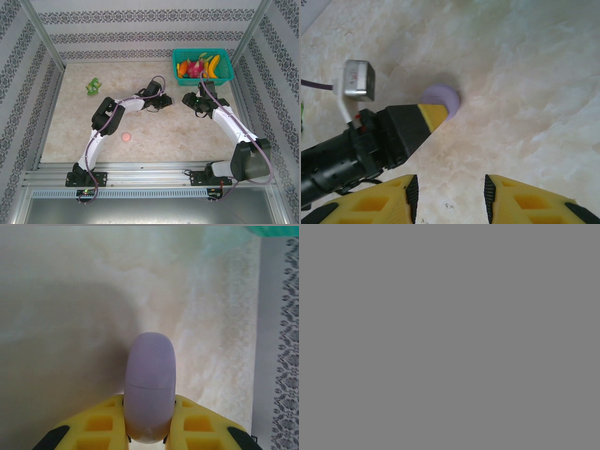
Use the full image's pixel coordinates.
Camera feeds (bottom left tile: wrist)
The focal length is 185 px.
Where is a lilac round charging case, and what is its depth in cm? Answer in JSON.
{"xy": [149, 380], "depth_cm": 6.9}
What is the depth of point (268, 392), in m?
0.486
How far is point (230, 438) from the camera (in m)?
0.061
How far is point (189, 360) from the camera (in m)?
0.168
